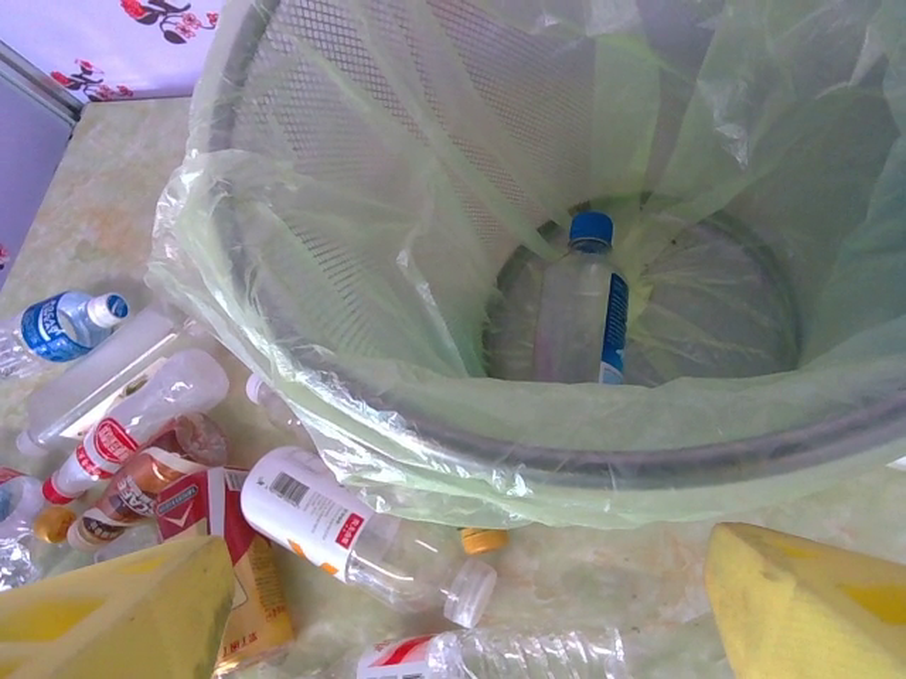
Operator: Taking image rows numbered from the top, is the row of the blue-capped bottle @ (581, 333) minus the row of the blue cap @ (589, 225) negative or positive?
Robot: positive
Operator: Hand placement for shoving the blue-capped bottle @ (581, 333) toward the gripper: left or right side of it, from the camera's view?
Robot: right
